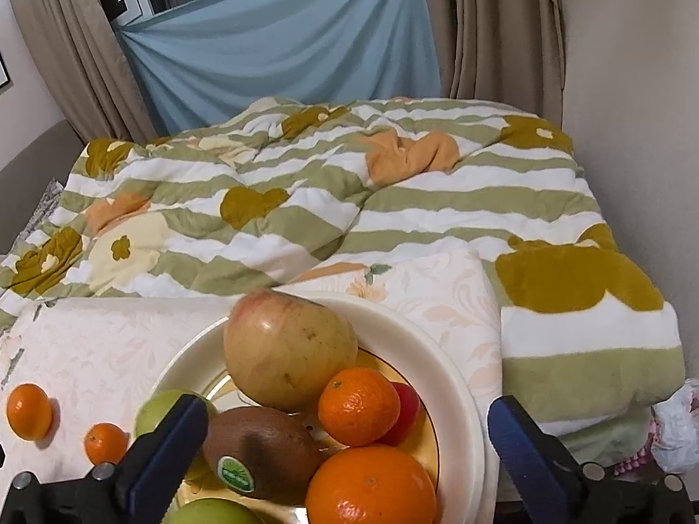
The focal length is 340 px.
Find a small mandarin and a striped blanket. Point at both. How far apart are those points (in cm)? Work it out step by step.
Small mandarin: at (359, 407), depth ~ 13.3 cm
Striped blanket: at (323, 205), depth ~ 57.0 cm
Difference in the image plane ~ 22.0 cm
Depth difference = 57.0 - 13.3 = 43.7 cm
Distance = sqrt(difference in the image plane**2 + depth difference**2) = sqrt(22.0**2 + 43.7**2) = 48.9 cm
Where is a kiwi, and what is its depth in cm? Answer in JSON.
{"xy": [257, 451], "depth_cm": 12.8}
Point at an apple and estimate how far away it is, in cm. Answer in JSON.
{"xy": [290, 350], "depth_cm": 14.6}
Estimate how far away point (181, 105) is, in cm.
124.2
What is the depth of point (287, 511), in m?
0.156
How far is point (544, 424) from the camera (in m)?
0.298
